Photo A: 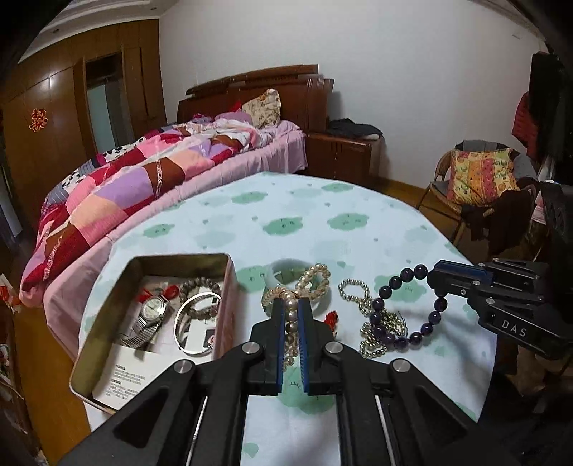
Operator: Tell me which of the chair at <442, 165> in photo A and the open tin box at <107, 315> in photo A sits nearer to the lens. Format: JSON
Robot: {"result": "open tin box"}
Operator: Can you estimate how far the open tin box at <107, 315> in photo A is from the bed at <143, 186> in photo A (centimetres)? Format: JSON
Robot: {"result_cm": 78.6}
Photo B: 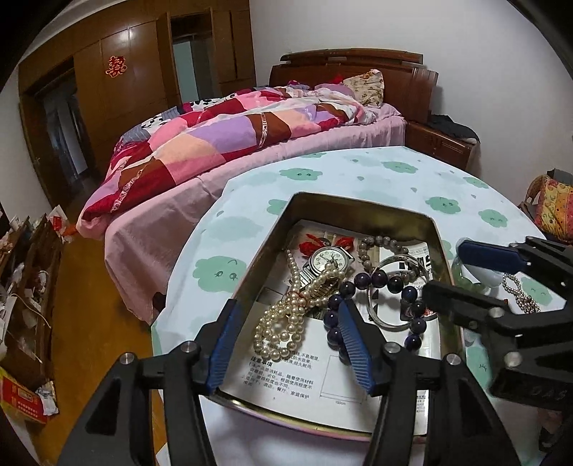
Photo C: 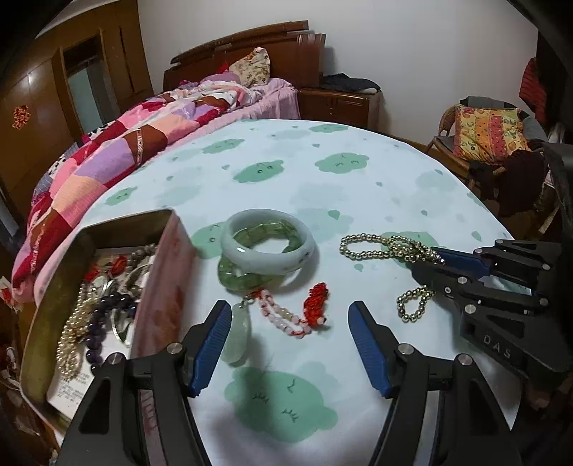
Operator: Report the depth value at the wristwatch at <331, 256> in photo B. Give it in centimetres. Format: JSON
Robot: {"result_cm": 19.6}
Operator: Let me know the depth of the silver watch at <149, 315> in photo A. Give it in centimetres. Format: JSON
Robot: {"result_cm": 20.9}
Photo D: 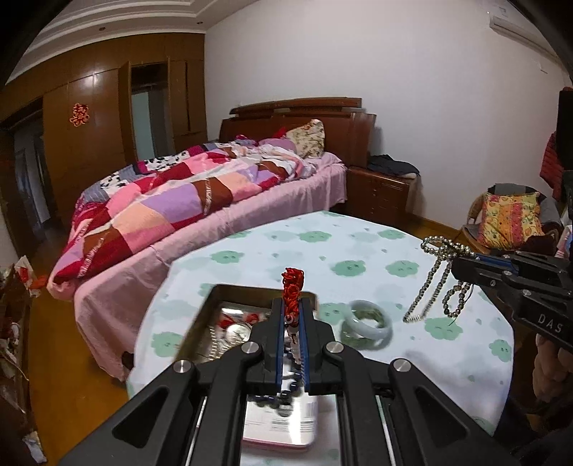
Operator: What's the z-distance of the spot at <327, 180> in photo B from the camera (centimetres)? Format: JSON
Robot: {"result_cm": 32.3}
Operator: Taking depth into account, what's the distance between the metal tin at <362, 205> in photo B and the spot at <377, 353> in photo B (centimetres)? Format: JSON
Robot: {"result_cm": 16.6}
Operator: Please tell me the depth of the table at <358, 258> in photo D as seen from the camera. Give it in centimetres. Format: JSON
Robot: {"result_cm": 41.4}
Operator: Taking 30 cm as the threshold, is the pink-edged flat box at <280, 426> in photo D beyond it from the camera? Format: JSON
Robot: {"result": false}
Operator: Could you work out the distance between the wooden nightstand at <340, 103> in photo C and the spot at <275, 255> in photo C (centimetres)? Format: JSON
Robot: {"result_cm": 149.9}
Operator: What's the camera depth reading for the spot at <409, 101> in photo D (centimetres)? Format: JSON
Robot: {"result_cm": 133.2}
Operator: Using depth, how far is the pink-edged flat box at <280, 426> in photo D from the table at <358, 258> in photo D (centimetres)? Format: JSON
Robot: {"result_cm": 32.6}
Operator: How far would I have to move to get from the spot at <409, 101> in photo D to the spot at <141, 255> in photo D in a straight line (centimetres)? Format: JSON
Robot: {"result_cm": 209.1}
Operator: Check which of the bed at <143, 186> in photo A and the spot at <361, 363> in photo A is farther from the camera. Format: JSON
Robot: {"result": "bed at <143, 186> in photo A"}
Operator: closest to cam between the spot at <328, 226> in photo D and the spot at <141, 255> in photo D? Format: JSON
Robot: {"result": "spot at <328, 226> in photo D"}
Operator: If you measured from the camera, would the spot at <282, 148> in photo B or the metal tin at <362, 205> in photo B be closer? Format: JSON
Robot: {"result": "metal tin at <362, 205> in photo B"}
